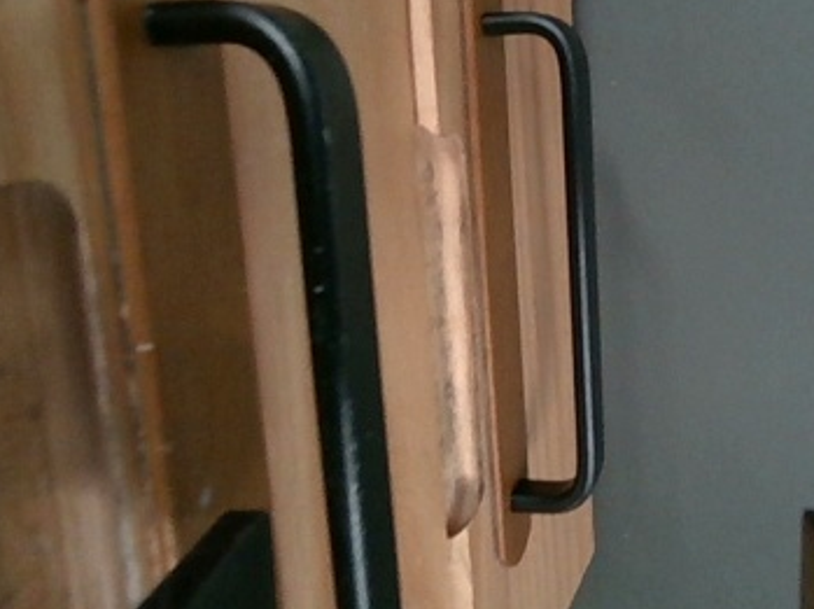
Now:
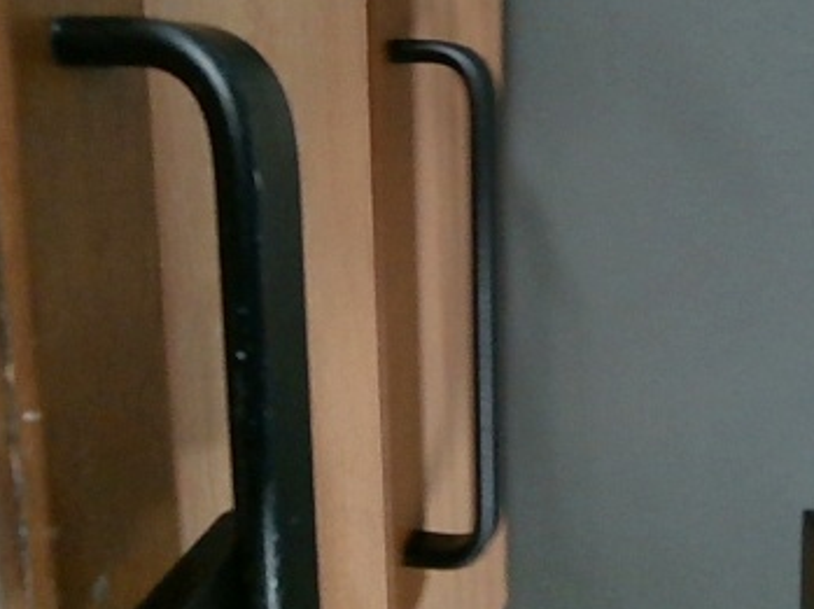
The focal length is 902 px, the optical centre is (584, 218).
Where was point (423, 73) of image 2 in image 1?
[513, 43]
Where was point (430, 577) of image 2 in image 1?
[535, 522]
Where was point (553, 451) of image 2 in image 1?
[633, 408]
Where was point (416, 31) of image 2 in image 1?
[504, 4]
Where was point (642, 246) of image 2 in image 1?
[715, 206]
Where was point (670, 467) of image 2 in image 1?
[748, 419]
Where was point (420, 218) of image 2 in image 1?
[515, 182]
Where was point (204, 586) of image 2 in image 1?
on the gripper
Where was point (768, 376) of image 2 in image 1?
out of view
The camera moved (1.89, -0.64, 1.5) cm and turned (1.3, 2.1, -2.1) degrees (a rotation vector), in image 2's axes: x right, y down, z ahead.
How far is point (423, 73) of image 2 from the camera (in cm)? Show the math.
In image 1: (513, 43)
Lens distortion: small
Corrected for the turn = (513, 43) rotated by (-1.3, -2.1, 2.1) degrees = (486, 60)
Disparity in x = 486 - 423 = 63 px
Pixels from centre = 486 - 584 = -98 px
Depth = (focal length × move right - pixels from centre × move ahead) / disparity = (902 × 1.89 - (-98) × 1.5) / 63 = (1704.78 - (-147)) / 63 = 1851.78 / 63 = 29.4 cm
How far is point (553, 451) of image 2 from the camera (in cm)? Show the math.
In image 1: (633, 408)
Lens distortion: small
Corrected for the turn = (633, 408) rotated by (-1.3, -2.1, 2.1) degrees = (593, 430)
Disparity in x = 593 - 553 = 40 px
Pixels from centre = 593 - 584 = 9 px
Depth = (focal length × move right - pixels from centre × move ahead) / disparity = (902 × 1.89 - 9 × 1.5) / 40 = (1704.78 - 13.5) / 40 = 1691.28 / 40 = 42.3 cm
